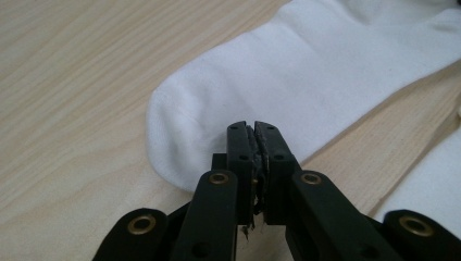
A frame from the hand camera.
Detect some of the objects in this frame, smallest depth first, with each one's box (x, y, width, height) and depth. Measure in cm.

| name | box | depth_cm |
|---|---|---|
| white sock | [374, 128, 87, 110] | 10.4 |
| white sock | [147, 0, 314, 190] | 13.3 |

